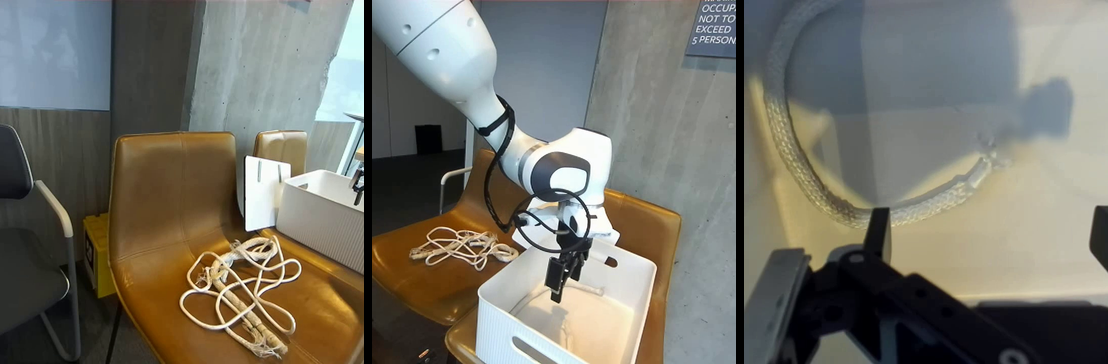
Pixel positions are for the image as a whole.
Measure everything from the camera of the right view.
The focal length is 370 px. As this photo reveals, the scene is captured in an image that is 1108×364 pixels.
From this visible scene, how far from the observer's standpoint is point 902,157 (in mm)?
279

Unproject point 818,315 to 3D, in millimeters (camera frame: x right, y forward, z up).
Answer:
(-29, 101, -37)

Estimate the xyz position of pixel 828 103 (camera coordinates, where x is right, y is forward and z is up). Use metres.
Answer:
(-0.068, 0.263, 0.056)

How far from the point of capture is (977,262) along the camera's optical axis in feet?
1.056

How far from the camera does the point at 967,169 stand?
11.10 inches

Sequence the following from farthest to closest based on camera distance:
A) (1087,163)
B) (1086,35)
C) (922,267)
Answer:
(922,267)
(1087,163)
(1086,35)

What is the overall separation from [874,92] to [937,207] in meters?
0.101

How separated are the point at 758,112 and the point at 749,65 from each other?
0.106 ft

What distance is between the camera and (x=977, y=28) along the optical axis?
0.241 meters

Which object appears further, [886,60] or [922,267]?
[922,267]

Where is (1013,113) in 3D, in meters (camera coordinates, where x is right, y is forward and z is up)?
(0.062, 0.263, 0.049)

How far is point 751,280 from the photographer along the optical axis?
263mm

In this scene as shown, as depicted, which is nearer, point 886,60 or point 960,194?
point 886,60

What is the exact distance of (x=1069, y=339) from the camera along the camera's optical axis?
83 mm

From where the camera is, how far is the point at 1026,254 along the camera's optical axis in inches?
12.47

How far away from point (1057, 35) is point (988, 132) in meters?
0.077

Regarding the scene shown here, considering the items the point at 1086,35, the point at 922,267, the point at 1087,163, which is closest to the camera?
the point at 1086,35

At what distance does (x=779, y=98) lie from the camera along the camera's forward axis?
25.8 cm

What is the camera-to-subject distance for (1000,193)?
291 millimetres

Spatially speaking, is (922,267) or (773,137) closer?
(773,137)

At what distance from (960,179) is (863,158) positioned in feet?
0.250

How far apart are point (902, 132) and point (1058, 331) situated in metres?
0.204

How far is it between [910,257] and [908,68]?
15.8cm
